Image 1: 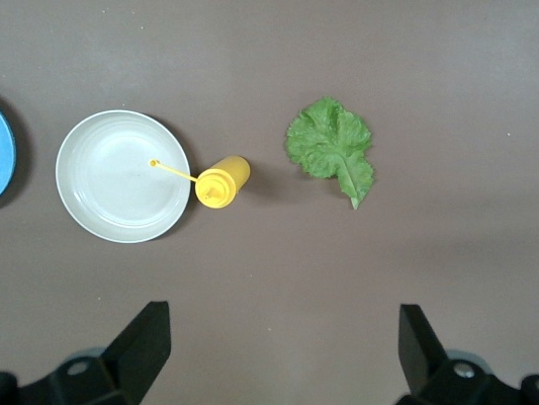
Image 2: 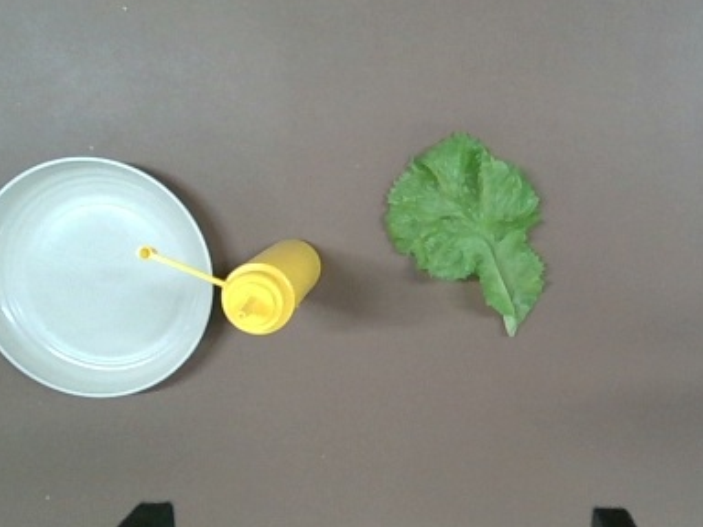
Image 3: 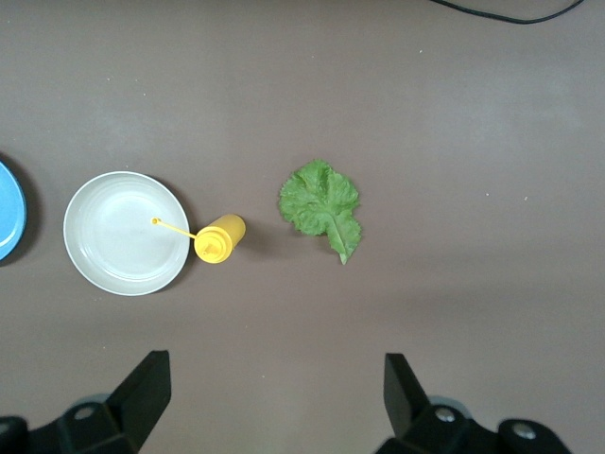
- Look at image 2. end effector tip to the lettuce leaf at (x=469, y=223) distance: 42.3 centimetres
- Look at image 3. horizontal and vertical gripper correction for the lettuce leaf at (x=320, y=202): 4.0 centimetres right, then 5.2 centimetres up
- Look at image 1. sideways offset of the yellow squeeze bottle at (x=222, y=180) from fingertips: 9.0 centimetres left
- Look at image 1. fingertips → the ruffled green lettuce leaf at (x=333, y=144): 42.3 centimetres
